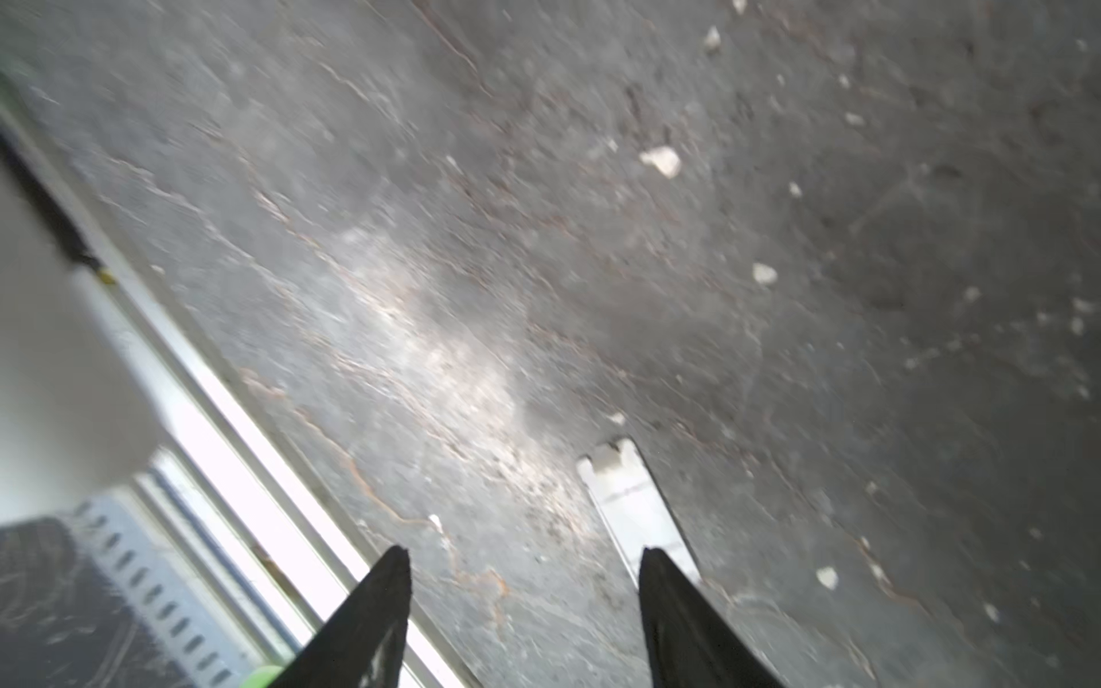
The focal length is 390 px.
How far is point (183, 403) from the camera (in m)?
0.185
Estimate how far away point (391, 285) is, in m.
0.160
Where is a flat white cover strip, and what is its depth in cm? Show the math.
Location: (631, 506)
Opposite edges: (608, 534), (667, 504)
Span in the image = sqrt((667 - 608)^2 + (534 - 504)^2) = 66 px
Actual span ≈ 2.6 cm
Depth = focal length * actual span / span in the image = 390 * 2.6 / 66 = 15.4 cm
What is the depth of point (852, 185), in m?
0.130
